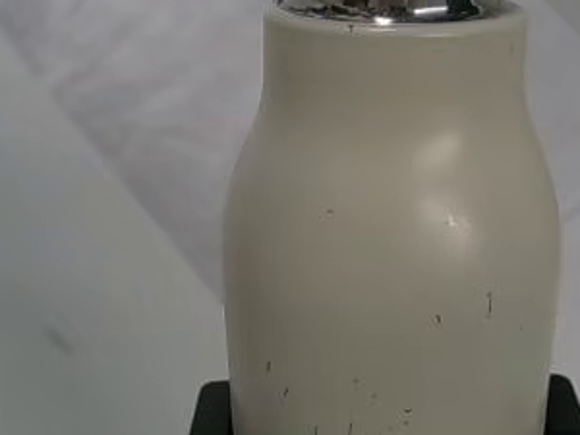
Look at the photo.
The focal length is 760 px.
Give an estimate of the distance between the point at (47, 331) and the point at (80, 236). (Unit: centimeters) -> 9.3
Give an estimate of the distance between the point at (55, 323) and the point at (271, 198). (Unit: centimeters) -> 30.6
Give an estimate of the distance between the point at (250, 275) and the point at (314, 45). (Unit: centimeters) -> 4.2
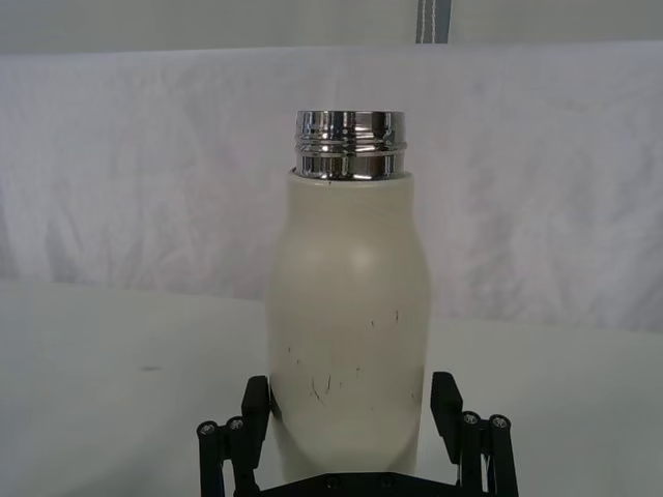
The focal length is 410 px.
Give an estimate of the distance between the point at (612, 95) and the point at (488, 330). (Unit: centimeters) -> 28.9
Give an estimate of the distance between the point at (90, 177) and the point at (359, 322). (Unit: centimeters) -> 57.9
Give an estimate of the distance between the point at (511, 264) and the point at (353, 60). (Unit: centimeters) -> 31.2
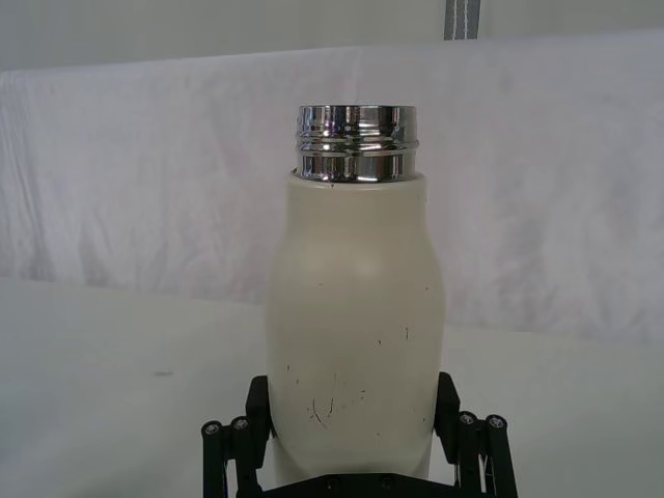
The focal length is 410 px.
Give an estimate of the distance between the point at (460, 239) and the point at (16, 213). (Unit: centimeters) -> 69.8
Give an estimate of the distance between the point at (526, 55) and the point at (568, 314). (Unit: centimeters) -> 29.5
Give an estimate of the distance between the point at (363, 289) and the point at (192, 306). (Unit: centimeters) -> 44.2
